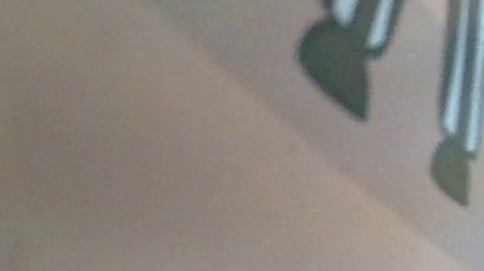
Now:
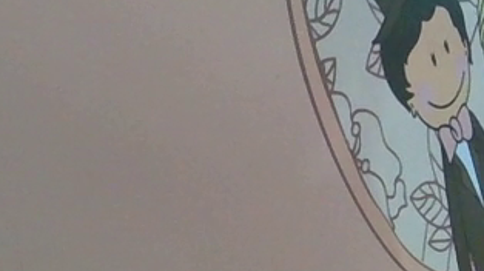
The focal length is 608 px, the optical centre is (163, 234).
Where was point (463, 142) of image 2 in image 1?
out of view
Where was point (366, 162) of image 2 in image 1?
out of view
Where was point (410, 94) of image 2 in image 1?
out of view
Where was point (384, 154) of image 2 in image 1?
out of view
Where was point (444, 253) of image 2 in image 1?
out of view
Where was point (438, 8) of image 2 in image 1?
out of view
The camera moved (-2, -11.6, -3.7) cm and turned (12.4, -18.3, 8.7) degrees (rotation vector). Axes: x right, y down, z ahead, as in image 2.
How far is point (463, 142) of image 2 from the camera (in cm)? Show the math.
In image 1: out of view, so can't triangulate
Depth ≈ 12.4 cm
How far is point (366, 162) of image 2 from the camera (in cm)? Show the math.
In image 1: out of view, so can't triangulate
Depth ≈ 10.7 cm
